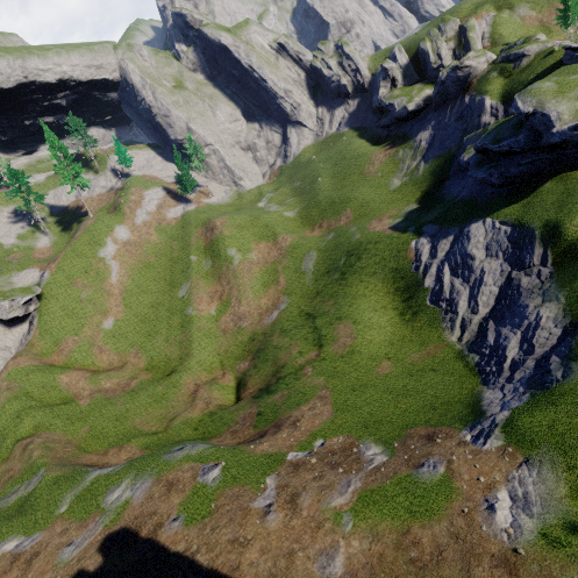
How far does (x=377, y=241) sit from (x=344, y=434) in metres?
24.7

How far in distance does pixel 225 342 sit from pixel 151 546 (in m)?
27.6

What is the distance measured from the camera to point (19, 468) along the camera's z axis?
31.2m

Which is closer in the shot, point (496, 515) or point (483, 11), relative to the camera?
point (496, 515)

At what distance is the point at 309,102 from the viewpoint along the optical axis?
7498cm

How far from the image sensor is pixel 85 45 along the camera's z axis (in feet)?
247

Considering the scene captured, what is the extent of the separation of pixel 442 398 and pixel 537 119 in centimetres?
2397

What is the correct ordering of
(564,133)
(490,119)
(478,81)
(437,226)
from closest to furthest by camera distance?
(564,133)
(437,226)
(490,119)
(478,81)

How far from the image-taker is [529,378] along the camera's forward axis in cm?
2411

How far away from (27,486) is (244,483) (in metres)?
19.6

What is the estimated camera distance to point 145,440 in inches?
1339

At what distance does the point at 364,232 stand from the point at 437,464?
31.7 meters

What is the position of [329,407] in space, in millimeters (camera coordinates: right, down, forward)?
(3129, 9436, 30274)

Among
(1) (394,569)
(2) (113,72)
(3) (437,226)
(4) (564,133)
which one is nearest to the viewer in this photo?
(1) (394,569)

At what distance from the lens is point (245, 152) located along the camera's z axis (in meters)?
78.1

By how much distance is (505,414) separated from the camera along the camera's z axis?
22.0 metres

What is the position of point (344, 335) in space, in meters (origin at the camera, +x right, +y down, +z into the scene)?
(5.43, 4.60, 37.85)

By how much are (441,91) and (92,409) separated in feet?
202

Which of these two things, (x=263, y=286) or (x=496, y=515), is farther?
(x=263, y=286)

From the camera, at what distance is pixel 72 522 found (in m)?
23.6

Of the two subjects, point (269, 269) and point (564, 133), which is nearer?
point (564, 133)

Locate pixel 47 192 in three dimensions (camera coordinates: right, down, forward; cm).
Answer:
(-4939, -1971, 7183)

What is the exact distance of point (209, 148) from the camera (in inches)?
2872
